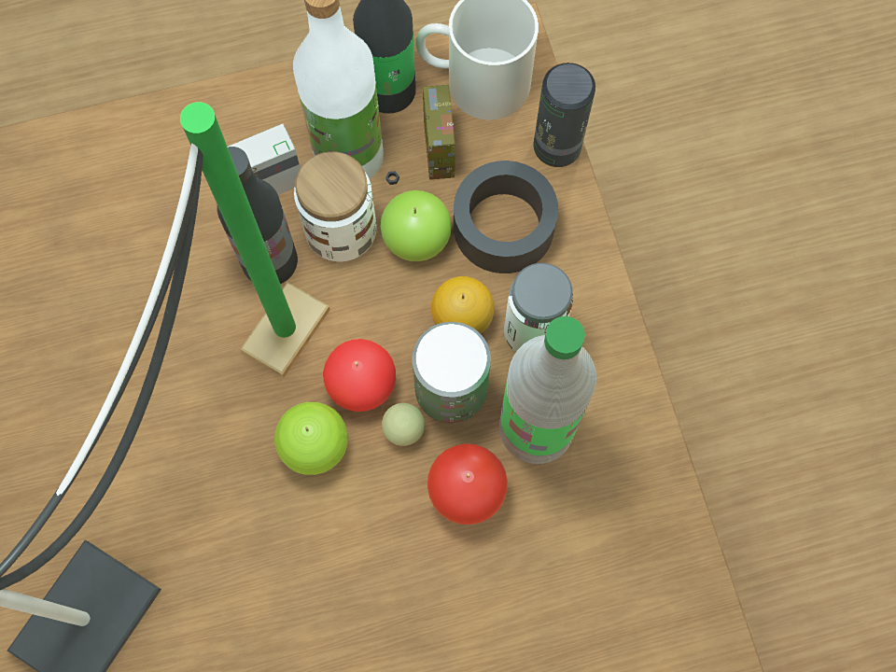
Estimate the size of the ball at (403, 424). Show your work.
Actual size ~ 4.1 cm
Edge pixels: (403, 403), (403, 445)
Size in the image = 445 - 403 = 42 px
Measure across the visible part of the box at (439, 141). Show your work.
Actual size ~ 9.8 cm
Edge pixels: (435, 86), (443, 177)
Size in the image = sqrt((443 - 435)**2 + (177 - 86)**2) = 91 px
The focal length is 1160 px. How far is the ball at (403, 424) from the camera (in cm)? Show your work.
Distance = focal length * actual size / size in the image = 1160 * 4.1 / 42 = 113.2 cm
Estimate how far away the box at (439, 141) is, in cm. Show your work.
Distance = focal length * actual size / size in the image = 1160 * 9.8 / 91 = 124.9 cm
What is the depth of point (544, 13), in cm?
235.0
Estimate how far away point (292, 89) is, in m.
1.298
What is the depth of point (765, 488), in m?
2.048
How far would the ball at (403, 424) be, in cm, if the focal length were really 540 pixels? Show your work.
Distance = focal length * actual size / size in the image = 540 * 4.1 / 42 = 52.7 cm
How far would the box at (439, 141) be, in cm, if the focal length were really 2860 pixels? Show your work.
Distance = focal length * actual size / size in the image = 2860 * 9.8 / 91 = 308.0 cm
